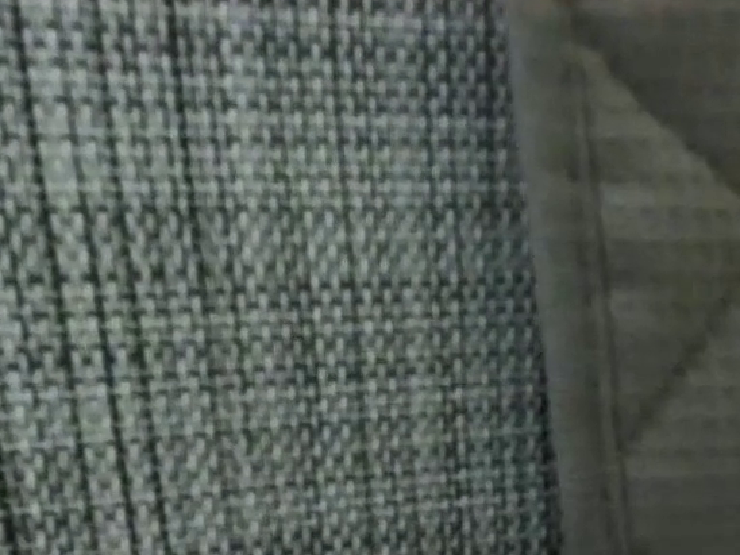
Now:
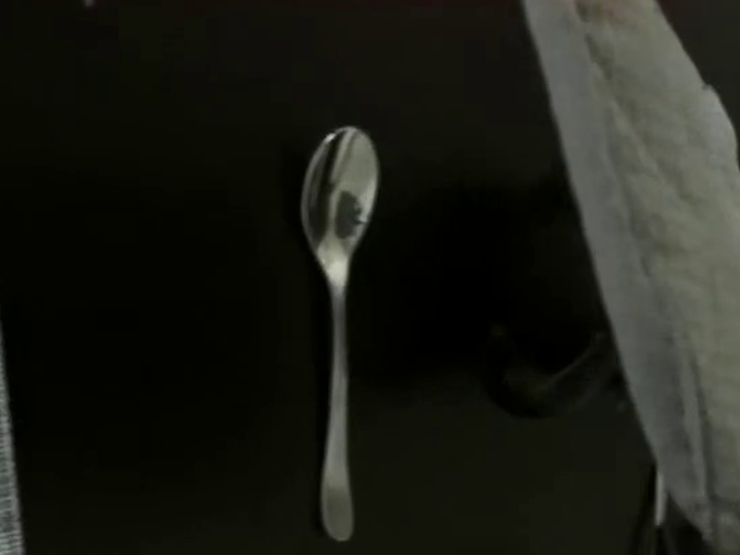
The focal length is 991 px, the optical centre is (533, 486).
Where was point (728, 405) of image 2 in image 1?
moved
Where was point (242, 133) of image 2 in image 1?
out of view
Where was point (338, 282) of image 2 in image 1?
out of view
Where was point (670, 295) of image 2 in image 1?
moved
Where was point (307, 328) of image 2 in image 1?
out of view
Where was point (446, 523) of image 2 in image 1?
out of view
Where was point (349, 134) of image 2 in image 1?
out of view
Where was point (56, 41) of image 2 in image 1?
out of view
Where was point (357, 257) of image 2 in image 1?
out of view
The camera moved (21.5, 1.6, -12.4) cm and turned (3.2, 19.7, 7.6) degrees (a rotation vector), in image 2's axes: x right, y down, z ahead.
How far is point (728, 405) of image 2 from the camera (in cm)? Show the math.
Match in image 1: it moved, so can't triangulate
Depth by eye ≈ 15.6 cm
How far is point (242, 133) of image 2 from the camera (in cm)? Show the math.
Match in image 1: out of view, so can't triangulate
Depth by eye ≈ 38.6 cm
